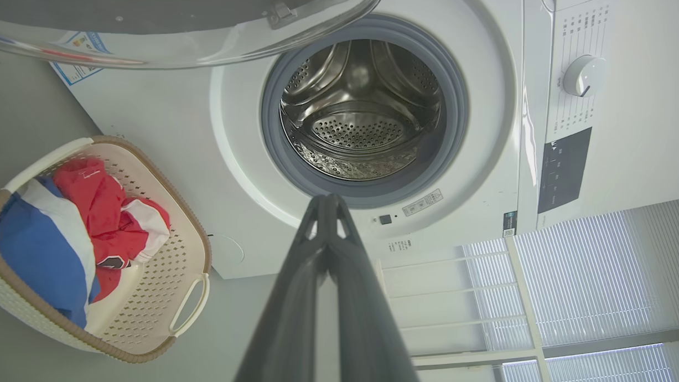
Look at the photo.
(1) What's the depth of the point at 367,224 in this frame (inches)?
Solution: 23.2 inches
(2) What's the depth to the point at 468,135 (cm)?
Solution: 45.5 centimeters
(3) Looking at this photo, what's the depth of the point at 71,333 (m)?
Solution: 0.295 meters
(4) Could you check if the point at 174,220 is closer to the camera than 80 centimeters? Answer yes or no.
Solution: Yes
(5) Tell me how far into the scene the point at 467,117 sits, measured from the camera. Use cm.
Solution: 44.0 centimeters
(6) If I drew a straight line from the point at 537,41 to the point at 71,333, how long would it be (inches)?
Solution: 27.3 inches
